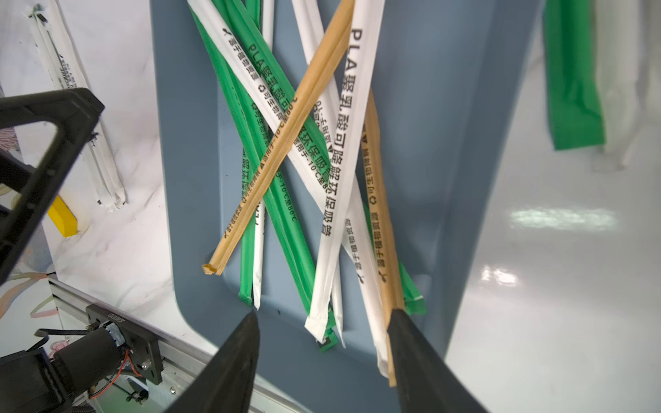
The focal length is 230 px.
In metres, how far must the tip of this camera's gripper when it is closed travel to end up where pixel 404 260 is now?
0.07

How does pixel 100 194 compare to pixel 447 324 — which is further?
pixel 100 194

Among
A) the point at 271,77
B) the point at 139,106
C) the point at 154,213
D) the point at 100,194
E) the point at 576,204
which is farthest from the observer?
the point at 100,194

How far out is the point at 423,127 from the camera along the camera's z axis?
119 millimetres

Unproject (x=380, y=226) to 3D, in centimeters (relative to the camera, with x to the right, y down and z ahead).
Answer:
(2.8, 1.1, 11.4)

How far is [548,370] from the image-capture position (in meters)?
0.12

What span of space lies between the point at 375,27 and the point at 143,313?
0.40m

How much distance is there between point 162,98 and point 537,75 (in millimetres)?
202

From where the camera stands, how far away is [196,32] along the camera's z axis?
0.15m

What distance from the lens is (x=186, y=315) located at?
0.609ft

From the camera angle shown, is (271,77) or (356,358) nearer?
(271,77)

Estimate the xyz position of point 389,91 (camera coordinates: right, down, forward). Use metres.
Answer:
(0.034, -0.055, 0.123)

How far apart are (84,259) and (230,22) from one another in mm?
440

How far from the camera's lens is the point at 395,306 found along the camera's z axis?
0.11 metres

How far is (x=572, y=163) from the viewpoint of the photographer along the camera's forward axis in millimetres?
98

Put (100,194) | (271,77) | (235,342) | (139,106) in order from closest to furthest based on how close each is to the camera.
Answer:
(235,342) → (271,77) → (139,106) → (100,194)

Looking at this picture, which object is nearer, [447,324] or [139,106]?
[447,324]

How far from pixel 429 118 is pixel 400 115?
0.01 meters

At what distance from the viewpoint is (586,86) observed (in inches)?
3.53

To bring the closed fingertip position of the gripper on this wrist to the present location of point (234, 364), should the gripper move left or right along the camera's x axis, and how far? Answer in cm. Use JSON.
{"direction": "left", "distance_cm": 2.8}

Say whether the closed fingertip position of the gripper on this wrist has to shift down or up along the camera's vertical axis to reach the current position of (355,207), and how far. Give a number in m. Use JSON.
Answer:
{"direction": "up", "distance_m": 0.048}

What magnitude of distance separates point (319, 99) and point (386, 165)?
0.161 ft

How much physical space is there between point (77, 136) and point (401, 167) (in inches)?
6.13

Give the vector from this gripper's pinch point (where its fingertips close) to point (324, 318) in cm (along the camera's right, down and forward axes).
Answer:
(-0.1, 1.9, 5.4)

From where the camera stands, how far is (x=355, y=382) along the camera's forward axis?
0.15 metres

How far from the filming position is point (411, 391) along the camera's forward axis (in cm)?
7.8

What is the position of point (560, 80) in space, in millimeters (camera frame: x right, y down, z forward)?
(96, -46, 93)
